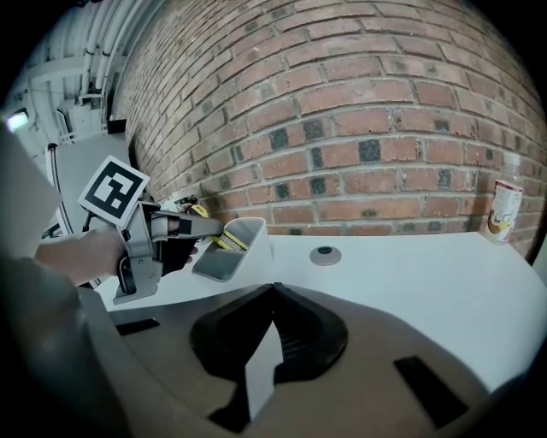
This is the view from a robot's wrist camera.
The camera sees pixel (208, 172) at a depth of 14.7 inches.
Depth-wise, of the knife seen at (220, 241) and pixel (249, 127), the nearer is the knife seen at (220, 241).
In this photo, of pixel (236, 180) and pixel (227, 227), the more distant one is pixel (236, 180).
